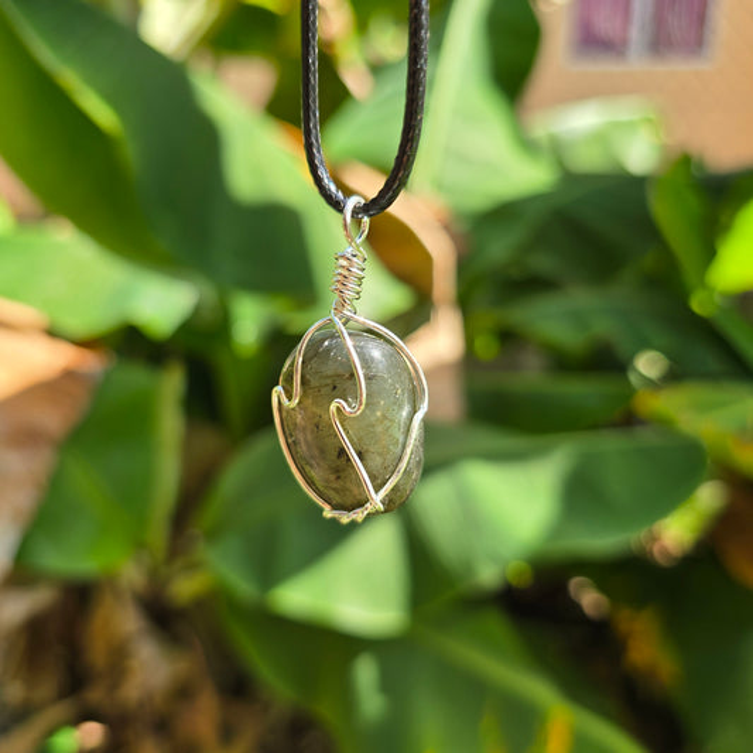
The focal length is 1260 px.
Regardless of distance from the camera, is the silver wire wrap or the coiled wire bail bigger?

The silver wire wrap, by longest dimension.

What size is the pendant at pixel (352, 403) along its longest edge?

Roughly 1.5in.

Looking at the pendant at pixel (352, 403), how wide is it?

roughly 0.7in

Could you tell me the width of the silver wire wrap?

Around 0.7in across.

